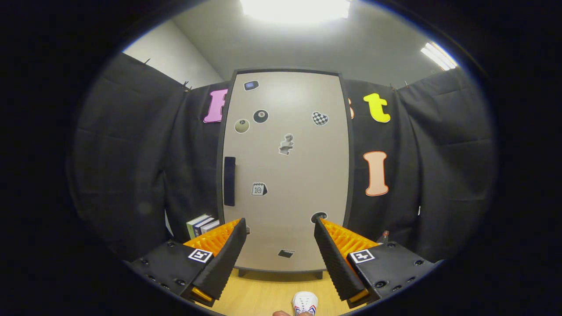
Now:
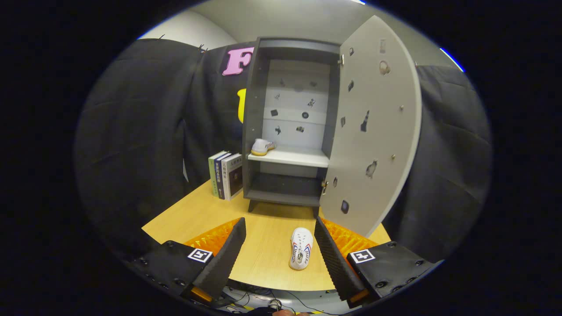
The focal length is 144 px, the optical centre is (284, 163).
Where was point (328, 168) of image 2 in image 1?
hidden
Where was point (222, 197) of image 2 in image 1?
hidden
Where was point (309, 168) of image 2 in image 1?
hidden
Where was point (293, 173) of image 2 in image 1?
hidden
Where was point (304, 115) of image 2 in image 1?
hidden
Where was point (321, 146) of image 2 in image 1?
hidden
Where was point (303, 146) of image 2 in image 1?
hidden
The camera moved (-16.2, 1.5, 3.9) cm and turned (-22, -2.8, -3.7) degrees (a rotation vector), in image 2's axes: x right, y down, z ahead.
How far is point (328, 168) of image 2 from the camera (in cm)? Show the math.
In image 1: hidden, so can't triangulate
Depth ≈ 54.1 cm
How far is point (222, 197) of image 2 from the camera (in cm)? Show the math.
In image 1: hidden, so can't triangulate
Depth ≈ 71.9 cm
